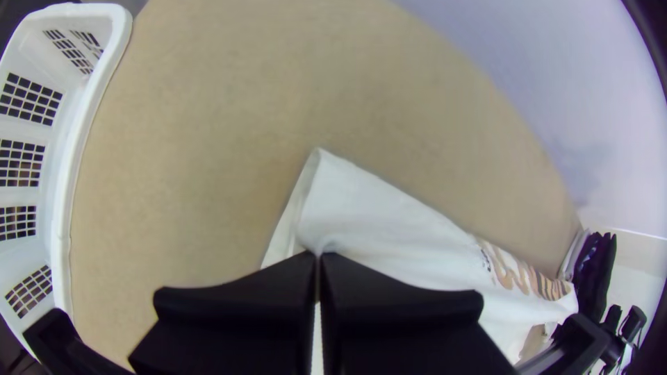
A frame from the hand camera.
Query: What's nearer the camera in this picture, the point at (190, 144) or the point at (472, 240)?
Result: the point at (190, 144)
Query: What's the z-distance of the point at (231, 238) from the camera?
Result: ~17.3 centimeters
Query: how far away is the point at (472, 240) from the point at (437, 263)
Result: ~6.2 centimeters
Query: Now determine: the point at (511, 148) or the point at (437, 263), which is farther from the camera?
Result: the point at (511, 148)
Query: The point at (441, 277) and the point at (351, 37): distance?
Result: ~24.6 centimeters
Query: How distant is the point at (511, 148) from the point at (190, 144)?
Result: ~37.2 centimeters
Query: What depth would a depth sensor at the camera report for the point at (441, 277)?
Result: ~20.8 centimeters
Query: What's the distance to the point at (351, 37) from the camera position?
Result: ~18.3 centimeters
